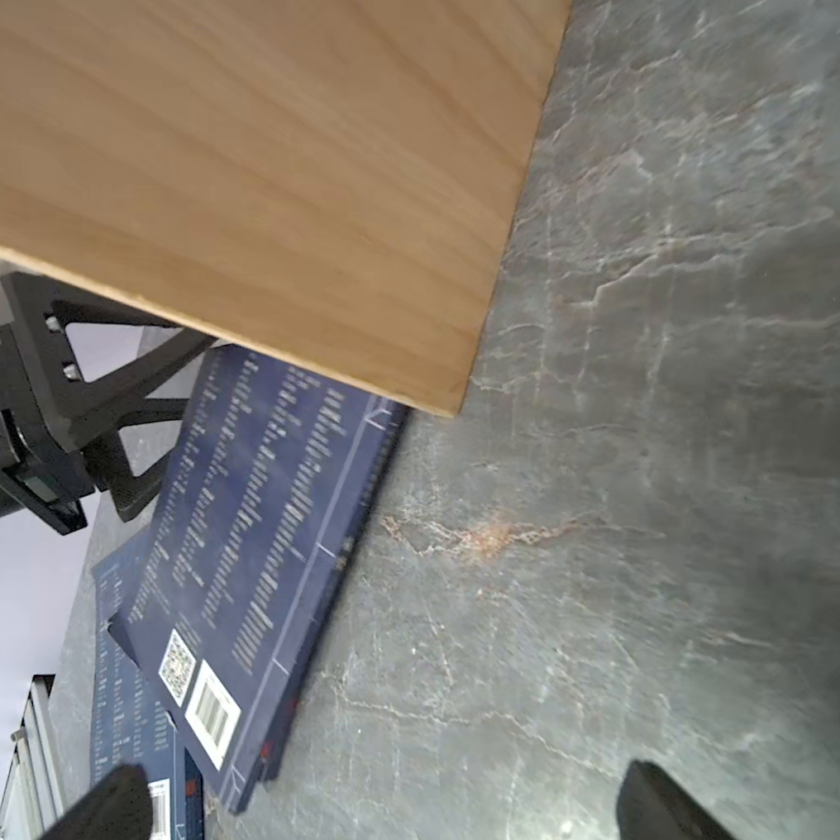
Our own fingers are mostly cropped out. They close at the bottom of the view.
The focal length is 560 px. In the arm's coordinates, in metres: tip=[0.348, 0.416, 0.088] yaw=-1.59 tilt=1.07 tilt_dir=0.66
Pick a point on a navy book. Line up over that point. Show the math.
Navy book: pixel (134, 732)
Spot straight below the gripper: (593, 744)
Offset right in the picture ≈ -0.289 m
Offset up in the picture ≈ -0.021 m (as if seen from straight overhead; perspective puts the point's pixel above the landing spot)
Picture right, in the arm's axes = (cos(yaw), sin(yaw)) = (cos(-1.59), sin(-1.59)) = (-0.019, -1.000)
Picture up, in the arm's axes = (-sin(yaw), cos(yaw)) = (1.000, -0.019)
Move = offset right × picture right + offset up × picture up = -0.289 × (-0.019, -1.000) + (-0.021) × (1.000, -0.019) = (-0.016, 0.289) m
New position = tip + move = (0.348, 0.416) + (-0.016, 0.289) = (0.332, 0.705) m
Distance to move = √((-0.016)² + 0.289²) = 0.289 m
Lined up already (within 0.02 m)? 0.289 ≥ 0.02, so no
